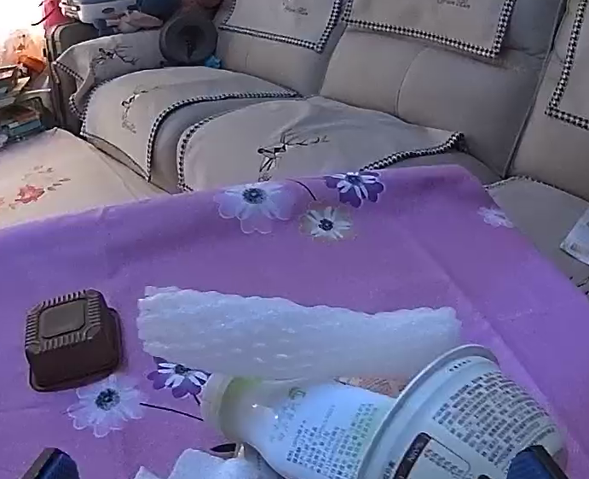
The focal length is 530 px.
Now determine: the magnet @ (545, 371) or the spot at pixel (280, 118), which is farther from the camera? I don't see the magnet anywhere in the frame.
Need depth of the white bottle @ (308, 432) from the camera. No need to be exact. 0.21 meters
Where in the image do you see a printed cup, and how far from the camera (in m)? (461, 441), 0.16 meters
